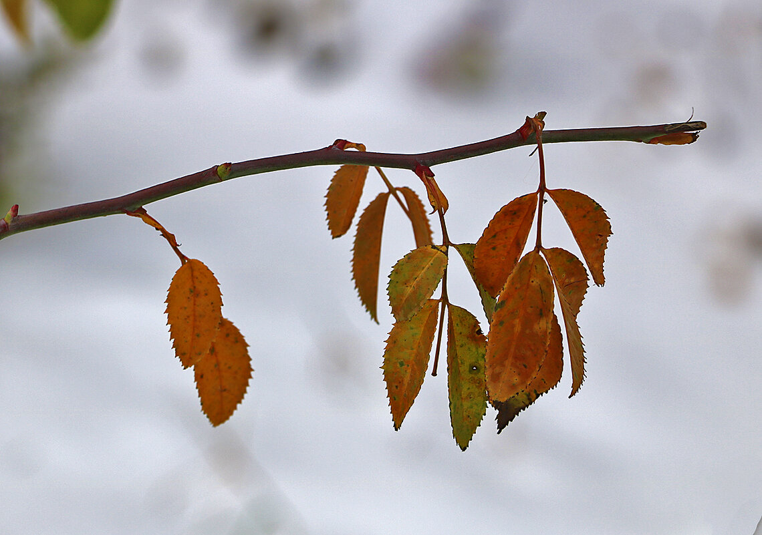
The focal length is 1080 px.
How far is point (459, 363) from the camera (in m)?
0.218
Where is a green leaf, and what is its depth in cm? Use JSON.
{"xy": [466, 373], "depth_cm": 21.7}
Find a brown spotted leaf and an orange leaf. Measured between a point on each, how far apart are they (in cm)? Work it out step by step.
Brown spotted leaf: at (520, 328), depth ≈ 20.3 cm
Orange leaf: at (570, 305), depth ≈ 21.7 cm
Offset across the image ≈ 1.2 cm
Depth offset = 21.7 - 20.3 = 1.4 cm
Total distance = √(offset across the image² + depth offset²) = √(1.2² + 1.4²) = 1.8 cm
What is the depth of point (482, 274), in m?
0.214
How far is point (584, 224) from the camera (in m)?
0.217
